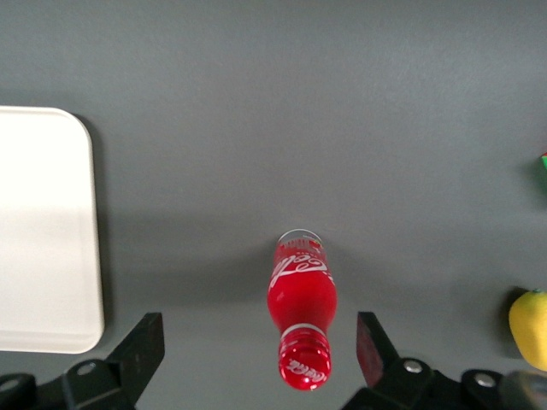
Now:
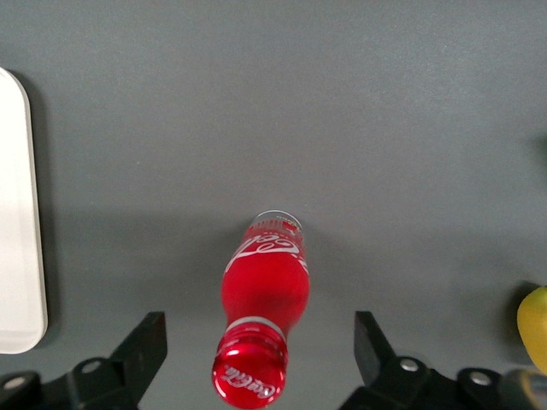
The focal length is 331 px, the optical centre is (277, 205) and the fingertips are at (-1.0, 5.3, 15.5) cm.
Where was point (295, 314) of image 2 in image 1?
[329, 320]
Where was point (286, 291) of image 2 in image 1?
[323, 302]
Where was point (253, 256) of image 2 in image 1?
[294, 275]
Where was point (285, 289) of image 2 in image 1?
[322, 301]
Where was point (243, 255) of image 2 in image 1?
[285, 274]
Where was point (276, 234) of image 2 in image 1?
[307, 254]
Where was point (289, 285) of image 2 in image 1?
[324, 298]
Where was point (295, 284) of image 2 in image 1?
[328, 296]
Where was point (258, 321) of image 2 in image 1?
[307, 327]
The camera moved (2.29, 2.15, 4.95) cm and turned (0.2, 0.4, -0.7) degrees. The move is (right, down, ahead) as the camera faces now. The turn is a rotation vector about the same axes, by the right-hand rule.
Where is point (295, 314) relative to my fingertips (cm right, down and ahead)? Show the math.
In image 1: (329, 320)
Lens distortion: small
Corrected for the turn = (329, 320) rotated by (-0.2, -0.4, 0.7) degrees = (325, 322)
Disparity in x = 325 - 295 = 30 px
Pixels from centre = 325 - 277 = 48 px
Depth = (focal length × move right - pixels from centre × move ahead) / disparity = (331 × 2.29 - 48 × 4.95) / 30 = (757.99 - 237.6) / 30 = 520.39 / 30 = 17.3 cm
Right of the camera = (x - centre x) × depth / focal length = (295 - 277) × 17.3 / 331 = 0.9 cm
Down from the camera = (y - centre y) × depth / focal length = (314 - 205) × 17.3 / 331 = 5.7 cm
From the fingertips = (right, down, depth) - fingertips = (0.9, 5.7, 17.3) - (-1.0, 5.3, 15.5) = (1.9, 0.4, 1.8) cm
Would the fingertips close on that exact spot? no
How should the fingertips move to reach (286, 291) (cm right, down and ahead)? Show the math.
In image 1: (323, 302)
Lens distortion: small
Corrected for the turn = (323, 302) rotated by (-0.2, -0.4, 0.7) degrees = (319, 304)
Disparity in x = 319 - 286 = 33 px
Pixels from centre = 319 - 277 = 42 px
Depth = (focal length × move right - pixels from centre × move ahead) / disparity = (331 × 2.29 - 42 × 4.95) / 33 = (757.99 - 207.9) / 33 = 550.09 / 33 = 16.7 cm
Right of the camera = (x - centre x) × depth / focal length = (286 - 277) × 16.7 / 331 = 0.5 cm
Down from the camera = (y - centre y) × depth / focal length = (291 - 205) × 16.7 / 331 = 4.3 cm
From the fingertips = (right, down, depth) - fingertips = (0.5, 4.3, 16.7) - (-1.0, 5.3, 15.5) = (1.5, -1.0, 1.2) cm
Would the fingertips close on that exact spot? maybe
